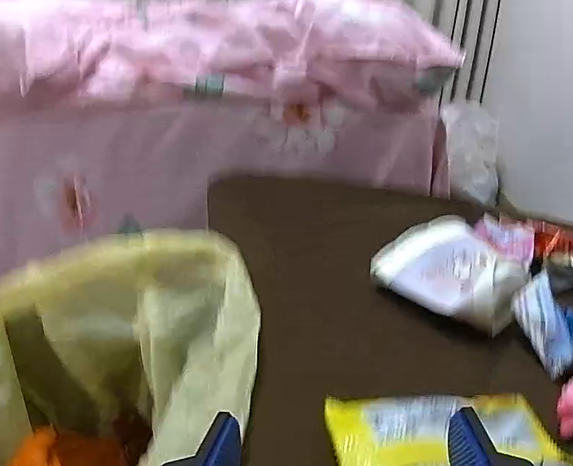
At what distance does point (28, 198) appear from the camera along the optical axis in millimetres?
564

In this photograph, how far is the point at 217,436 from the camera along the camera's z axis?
0.099m

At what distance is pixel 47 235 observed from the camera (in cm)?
58.7

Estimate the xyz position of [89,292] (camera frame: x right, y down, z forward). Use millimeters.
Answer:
(-122, 32, 257)

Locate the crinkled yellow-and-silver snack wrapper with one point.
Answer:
(442, 453)

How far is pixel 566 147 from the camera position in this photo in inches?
53.80

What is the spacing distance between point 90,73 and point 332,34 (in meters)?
0.302

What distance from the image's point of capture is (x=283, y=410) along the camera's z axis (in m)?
0.190

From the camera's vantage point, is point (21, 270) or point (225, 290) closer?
point (225, 290)

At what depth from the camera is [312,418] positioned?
0.187 m

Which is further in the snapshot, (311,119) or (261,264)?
(311,119)

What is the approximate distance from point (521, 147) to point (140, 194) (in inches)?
66.27

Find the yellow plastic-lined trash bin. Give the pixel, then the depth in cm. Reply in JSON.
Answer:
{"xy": [55, 402], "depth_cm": 26.6}

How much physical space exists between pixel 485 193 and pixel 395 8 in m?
1.537

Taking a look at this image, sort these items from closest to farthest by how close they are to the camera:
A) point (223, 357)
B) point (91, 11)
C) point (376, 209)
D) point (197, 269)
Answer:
1. point (223, 357)
2. point (197, 269)
3. point (376, 209)
4. point (91, 11)

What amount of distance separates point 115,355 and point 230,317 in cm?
8.8

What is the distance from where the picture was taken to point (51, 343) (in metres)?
0.247

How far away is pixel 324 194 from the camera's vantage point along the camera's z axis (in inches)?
17.02

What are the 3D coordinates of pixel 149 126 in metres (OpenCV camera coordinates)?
(-0.167, -0.133, 0.520)
